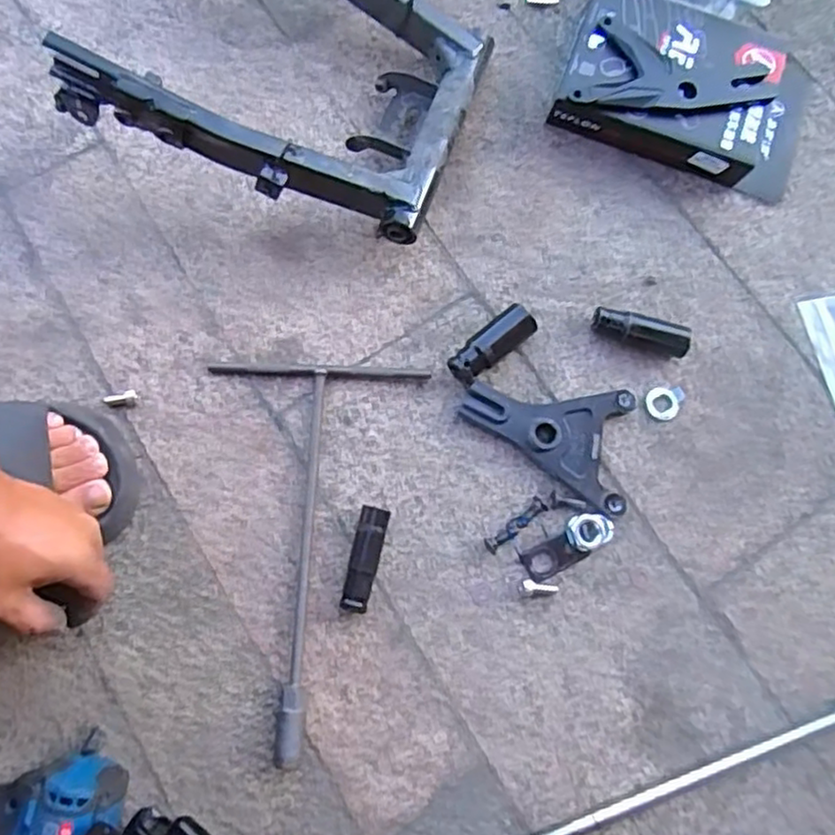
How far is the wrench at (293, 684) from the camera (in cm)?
52.2
